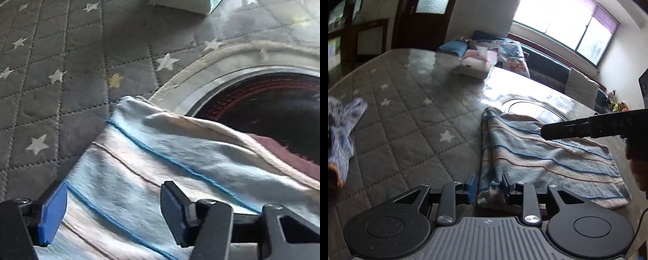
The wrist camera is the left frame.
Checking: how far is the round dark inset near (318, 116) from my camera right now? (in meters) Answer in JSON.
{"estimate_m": 0.27}

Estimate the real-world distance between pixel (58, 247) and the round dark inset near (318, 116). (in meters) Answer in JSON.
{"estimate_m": 0.25}

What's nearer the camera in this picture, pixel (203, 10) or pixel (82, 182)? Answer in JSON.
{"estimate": "pixel (82, 182)"}

